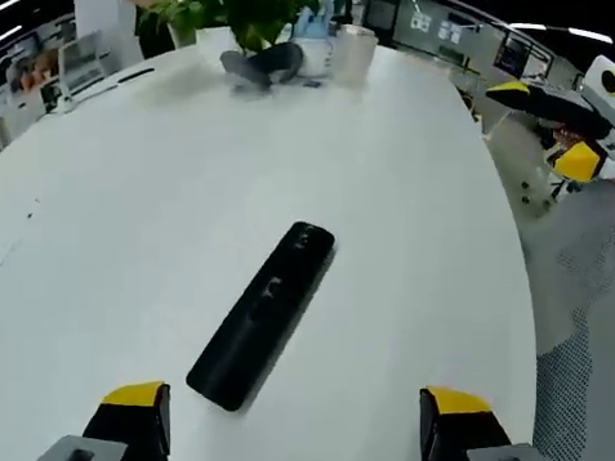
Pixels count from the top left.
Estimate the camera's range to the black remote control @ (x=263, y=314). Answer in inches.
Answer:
Around 6.5 inches.
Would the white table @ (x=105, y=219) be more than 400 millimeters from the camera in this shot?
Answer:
Nope.
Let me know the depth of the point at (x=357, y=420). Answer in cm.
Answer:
Around 13.5 centimeters.
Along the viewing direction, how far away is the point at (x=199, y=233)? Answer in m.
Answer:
Around 0.222 meters.
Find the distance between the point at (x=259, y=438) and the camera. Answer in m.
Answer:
Around 0.123 meters.
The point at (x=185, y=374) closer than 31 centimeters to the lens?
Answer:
Yep.
